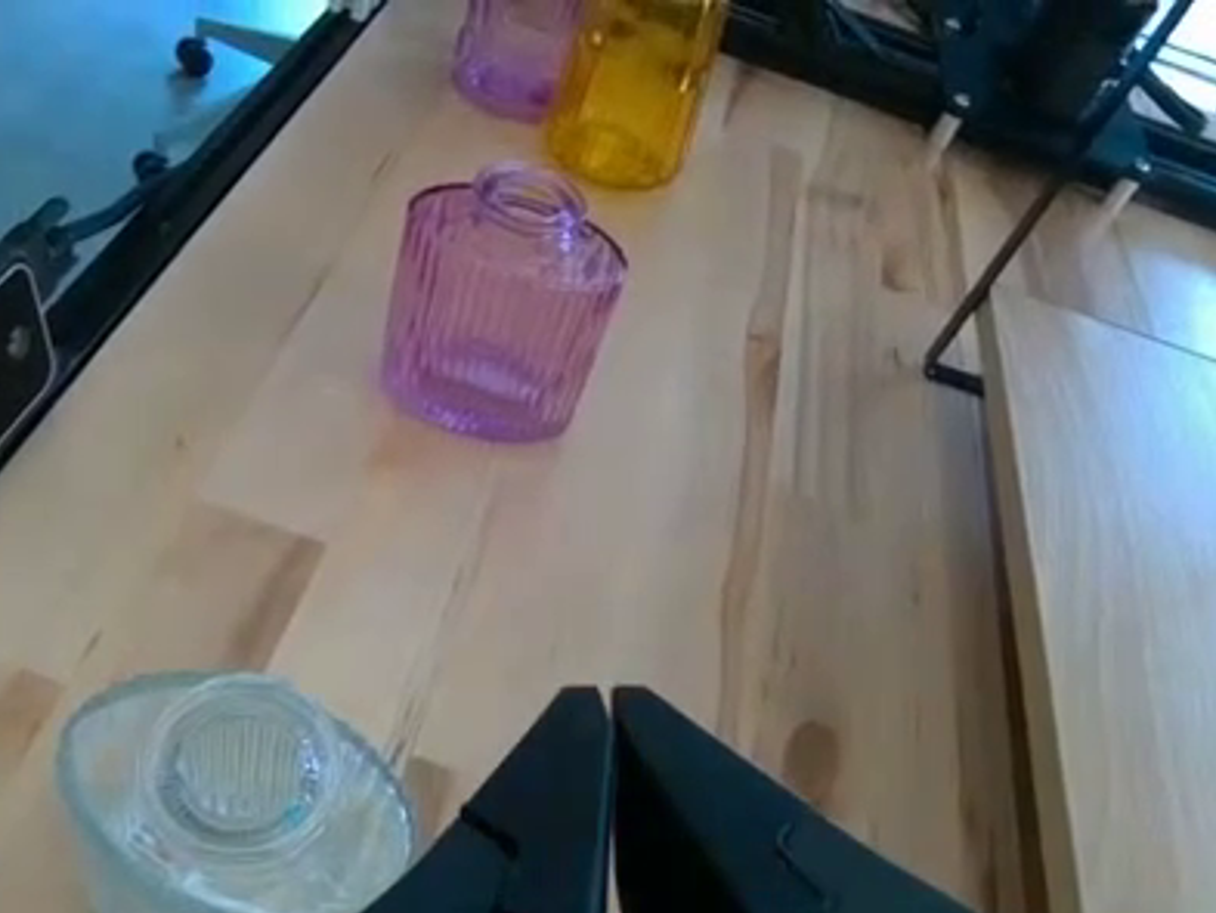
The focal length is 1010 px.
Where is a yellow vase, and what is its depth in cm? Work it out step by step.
Location: (645, 44)
Endpoints: (569, 65), (697, 102)
Span in the image = √((697 − 569)² + (102 − 65)²) = 133 px
Real span ≈ 5.8 cm
Distance = focal length × real span / span in the image = 1010 × 5.8 / 133 = 44.0 cm
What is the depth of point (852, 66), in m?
0.570
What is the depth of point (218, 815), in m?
0.169
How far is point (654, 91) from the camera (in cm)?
43.7
